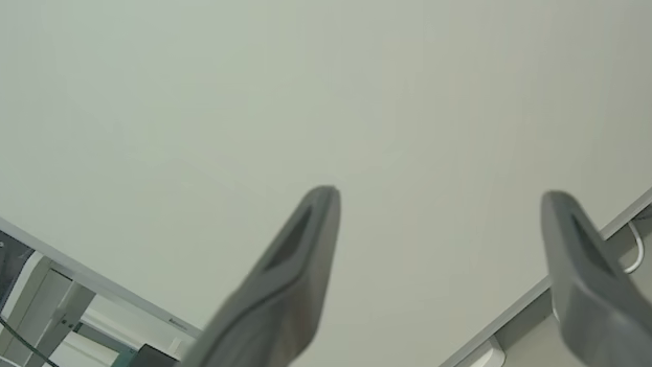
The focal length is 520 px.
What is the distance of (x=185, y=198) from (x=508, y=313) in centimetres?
54.8

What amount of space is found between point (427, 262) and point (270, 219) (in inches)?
9.99

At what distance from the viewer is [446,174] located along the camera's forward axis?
72.7 cm

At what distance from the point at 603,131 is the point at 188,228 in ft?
2.105

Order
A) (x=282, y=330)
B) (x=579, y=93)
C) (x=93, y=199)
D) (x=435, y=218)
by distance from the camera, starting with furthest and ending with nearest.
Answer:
(x=93, y=199) > (x=435, y=218) > (x=579, y=93) > (x=282, y=330)

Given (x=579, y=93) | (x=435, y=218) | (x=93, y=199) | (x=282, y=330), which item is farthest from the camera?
(x=93, y=199)

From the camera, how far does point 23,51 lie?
764mm

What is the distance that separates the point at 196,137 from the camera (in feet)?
2.553

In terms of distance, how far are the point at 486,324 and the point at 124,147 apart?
2.076 feet

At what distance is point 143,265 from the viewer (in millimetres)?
917

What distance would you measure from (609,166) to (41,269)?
1058mm

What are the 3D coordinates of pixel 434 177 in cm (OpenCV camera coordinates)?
(15.6, -0.9, 73.4)

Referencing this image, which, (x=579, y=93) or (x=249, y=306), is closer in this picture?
(x=249, y=306)

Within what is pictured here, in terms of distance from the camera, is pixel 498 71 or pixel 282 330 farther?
pixel 498 71

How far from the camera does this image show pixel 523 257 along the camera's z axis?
2.534 ft

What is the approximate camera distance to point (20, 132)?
83.0 cm

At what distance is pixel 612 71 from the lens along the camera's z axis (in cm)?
60.6

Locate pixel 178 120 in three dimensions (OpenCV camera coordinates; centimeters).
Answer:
(-20.0, -8.7, 77.0)

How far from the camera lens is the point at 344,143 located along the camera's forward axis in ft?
2.414

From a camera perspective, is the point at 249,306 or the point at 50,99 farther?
the point at 50,99

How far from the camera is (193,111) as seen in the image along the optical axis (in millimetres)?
759

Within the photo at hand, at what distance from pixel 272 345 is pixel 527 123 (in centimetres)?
65.8

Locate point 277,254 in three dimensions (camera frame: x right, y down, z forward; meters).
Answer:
(-0.008, 0.012, 0.092)
